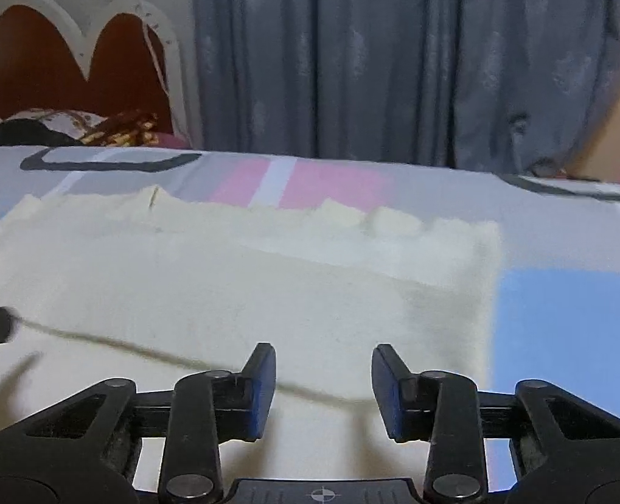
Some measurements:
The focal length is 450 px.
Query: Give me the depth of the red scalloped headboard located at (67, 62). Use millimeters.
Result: I'd say 1332 millimeters.
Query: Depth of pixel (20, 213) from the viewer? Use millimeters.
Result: I'd say 365 millimeters.
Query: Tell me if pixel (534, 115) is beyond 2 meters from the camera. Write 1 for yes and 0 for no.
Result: 0
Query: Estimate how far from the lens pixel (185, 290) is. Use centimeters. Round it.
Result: Roughly 27 centimeters.
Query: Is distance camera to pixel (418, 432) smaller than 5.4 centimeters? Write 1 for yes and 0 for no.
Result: 0
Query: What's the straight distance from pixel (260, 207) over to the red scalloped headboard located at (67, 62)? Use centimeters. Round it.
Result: ~142 centimeters
